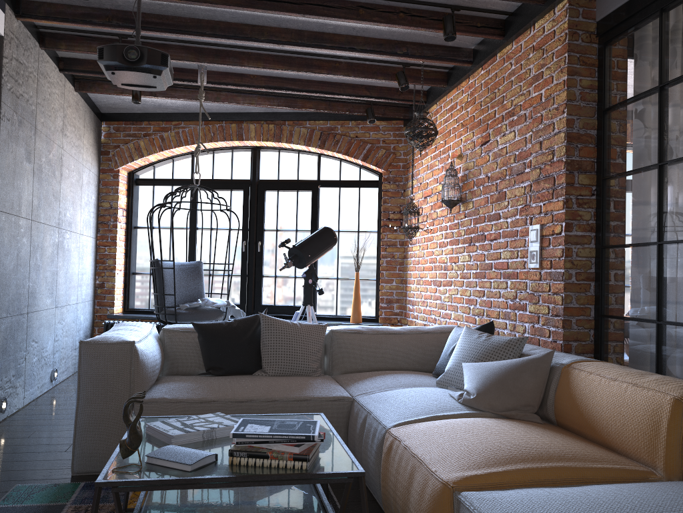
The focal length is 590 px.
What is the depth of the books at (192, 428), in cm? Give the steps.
Endpoints: (145, 431), (238, 419)
Physical span ≈ 34.2 cm
Span in pixels = √((238 - 145)² + (431 - 419)²) = 94 px
Depth = focal length · physical span / span in pixels = 590 · 34.2 / 94 = 214.7 cm
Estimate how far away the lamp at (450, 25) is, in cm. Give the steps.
Endpoints: (451, 8), (453, 40)
Physical span ≈ 20.5 cm
Span in pixels = √((453 - 451)² + (40 - 8)²) = 32 px
Depth = focal length · physical span / span in pixels = 590 · 20.5 / 32 = 378.0 cm
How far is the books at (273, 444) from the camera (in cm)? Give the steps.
Endpoints: (233, 448), (323, 441)
Physical span ≈ 29.1 cm
Span in pixels = √((323 - 233)² + (448 - 441)²) = 90 px
Depth = focal length · physical span / span in pixels = 590 · 29.1 / 90 = 190.8 cm
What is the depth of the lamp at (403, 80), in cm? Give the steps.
Endpoints: (399, 70), (405, 91)
Physical span ≈ 17.1 cm
Span in pixels = √((405 - 399)² + (91 - 70)²) = 22 px
Depth = focal length · physical span / span in pixels = 590 · 17.1 / 22 = 458.6 cm
